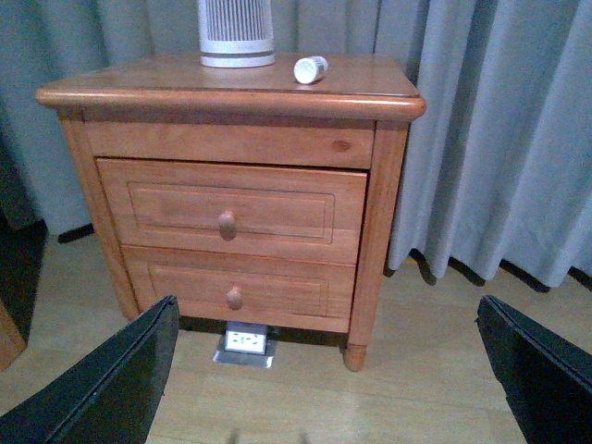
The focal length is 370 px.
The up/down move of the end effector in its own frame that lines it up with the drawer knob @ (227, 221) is 0.190 m down.
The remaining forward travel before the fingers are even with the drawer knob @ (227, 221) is 0.388 m.
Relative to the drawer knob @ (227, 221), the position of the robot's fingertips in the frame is lower.
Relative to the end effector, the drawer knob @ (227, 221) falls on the left.
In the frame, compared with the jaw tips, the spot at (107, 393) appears lower.
